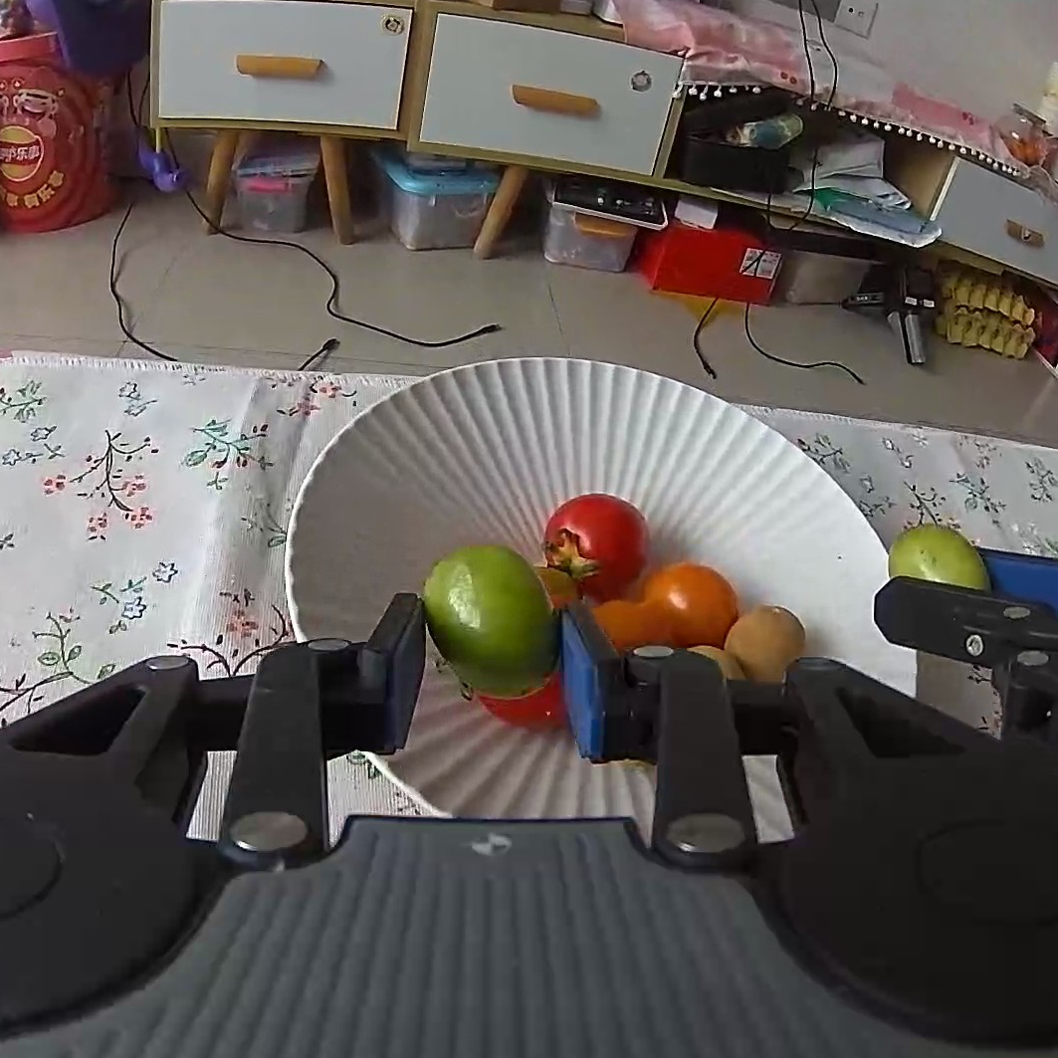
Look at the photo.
1. I'm about to grab the green fruit @ (492, 624). How wide is it?
Approx. 0.9 inches.
2. Please report the distance between the lens and the white ribbed plate.
Approx. 10.6 inches.
3. Could you estimate how far the green fruit @ (492, 624) is from the camera?
Approx. 5.5 inches.
